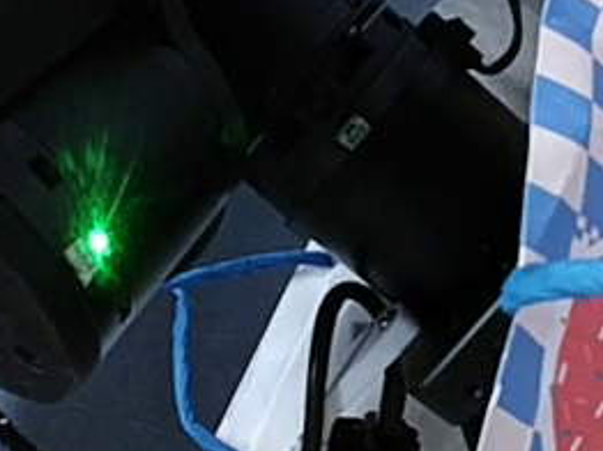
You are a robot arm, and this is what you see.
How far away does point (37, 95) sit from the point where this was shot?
That's 12.0 centimetres.

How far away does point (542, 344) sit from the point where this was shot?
That's 13.6 centimetres.

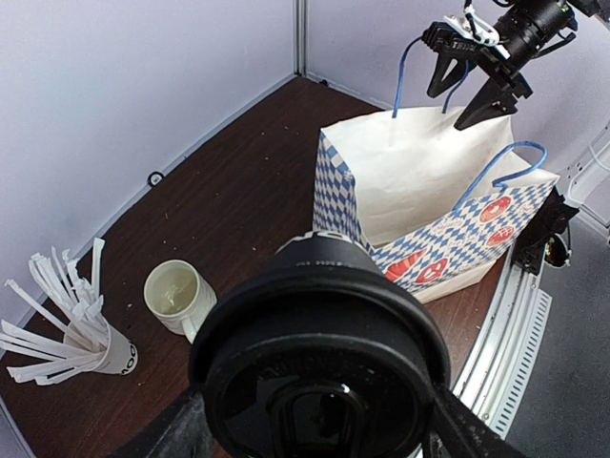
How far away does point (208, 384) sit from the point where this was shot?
That's 8.0 centimetres.

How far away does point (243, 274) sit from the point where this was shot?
That's 53.9 centimetres.

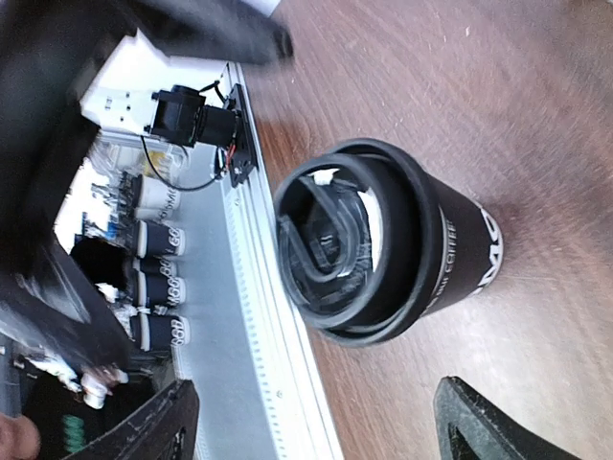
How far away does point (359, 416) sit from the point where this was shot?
That's 25.5 centimetres.

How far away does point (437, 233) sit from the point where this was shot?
That's 10.4 centimetres.

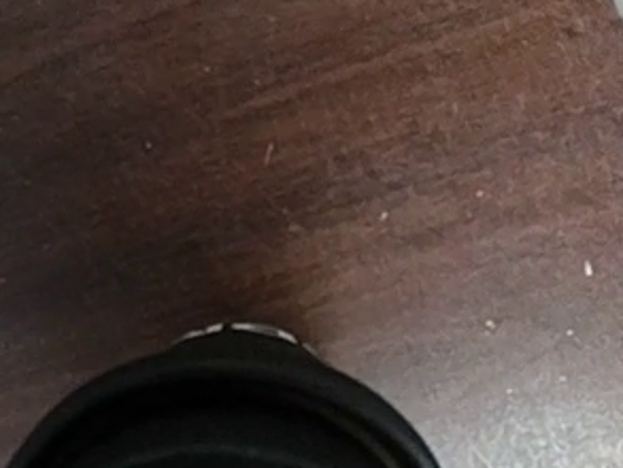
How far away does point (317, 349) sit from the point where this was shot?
That's 22.2 centimetres.

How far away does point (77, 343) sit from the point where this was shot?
That's 21.6 centimetres.

